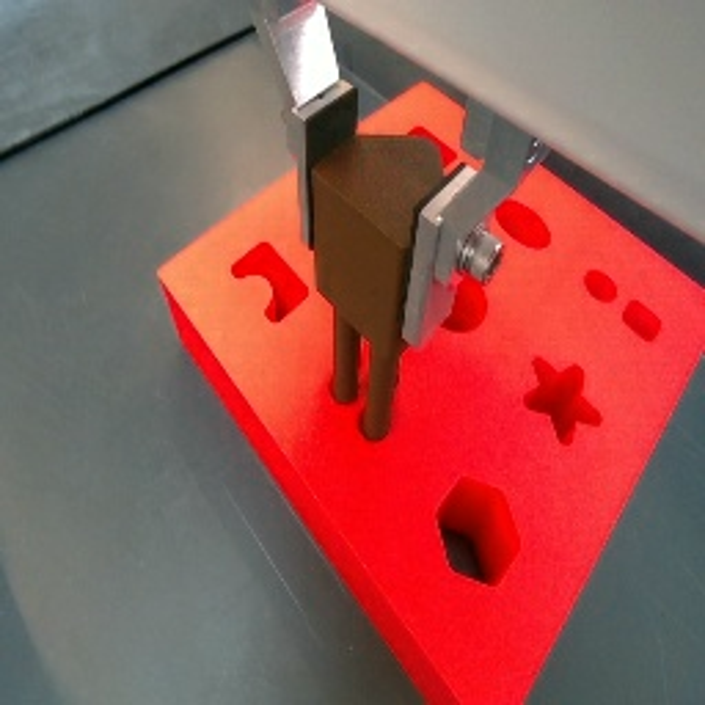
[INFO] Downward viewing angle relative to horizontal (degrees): 55
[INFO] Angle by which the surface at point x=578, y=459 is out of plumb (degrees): 89
